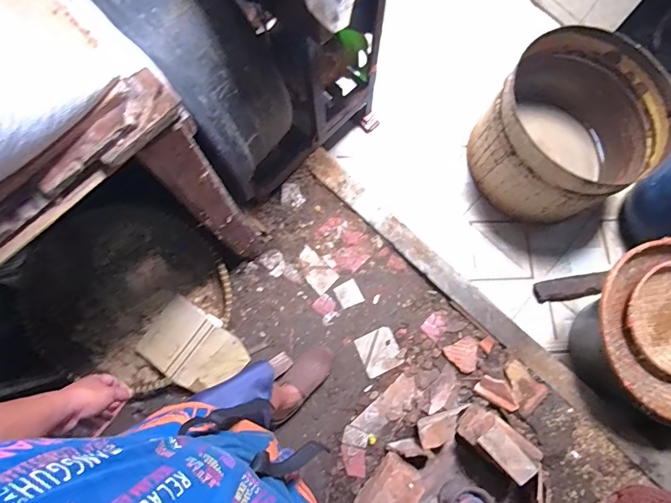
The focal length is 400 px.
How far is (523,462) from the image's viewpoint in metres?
1.067

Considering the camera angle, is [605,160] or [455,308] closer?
[455,308]

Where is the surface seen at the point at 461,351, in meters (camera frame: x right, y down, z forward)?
(0.430, 0.339, 1.333)

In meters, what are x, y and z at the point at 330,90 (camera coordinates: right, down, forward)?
(-0.013, -0.564, 1.416)

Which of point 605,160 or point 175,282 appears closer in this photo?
point 175,282

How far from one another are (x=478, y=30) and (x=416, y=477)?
1898 millimetres

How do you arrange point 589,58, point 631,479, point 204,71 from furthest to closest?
point 589,58 → point 631,479 → point 204,71

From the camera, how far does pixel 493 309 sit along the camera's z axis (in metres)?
1.353

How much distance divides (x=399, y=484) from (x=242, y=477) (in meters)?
0.818

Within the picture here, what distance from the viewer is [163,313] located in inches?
51.95

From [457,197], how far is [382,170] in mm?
338

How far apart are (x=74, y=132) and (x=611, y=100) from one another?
5.458ft

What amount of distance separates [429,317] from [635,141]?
1022 millimetres

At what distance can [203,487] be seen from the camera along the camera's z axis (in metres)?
0.341

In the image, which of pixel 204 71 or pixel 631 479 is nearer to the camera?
pixel 204 71

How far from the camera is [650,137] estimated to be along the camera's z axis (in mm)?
1365

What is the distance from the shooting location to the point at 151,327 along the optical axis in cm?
131.9

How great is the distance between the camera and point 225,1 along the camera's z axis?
3.091 feet

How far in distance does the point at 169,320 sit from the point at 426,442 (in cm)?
87.6

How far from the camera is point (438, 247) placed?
5.251 ft

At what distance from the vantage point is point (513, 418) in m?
1.255

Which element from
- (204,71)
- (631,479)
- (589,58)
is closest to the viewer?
(204,71)

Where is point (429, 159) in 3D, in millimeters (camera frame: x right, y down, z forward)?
(403, -395, 1690)
